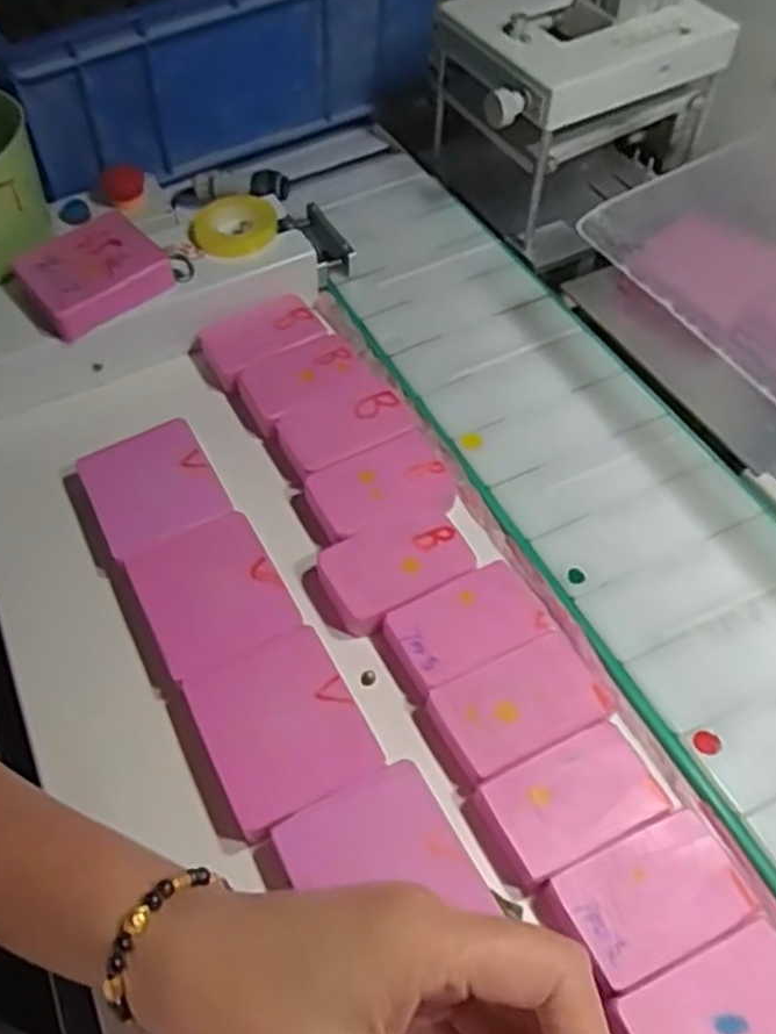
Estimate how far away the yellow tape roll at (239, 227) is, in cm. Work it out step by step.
Edges: (189, 227), (278, 227)
Actual size ≈ 5.7 cm
Size in pixels = 278 - 189 = 89 px
Focal length ≈ 830 px
Distance = focal length * actual size / size in pixels = 830 * 5.7 / 89 = 53.2 cm
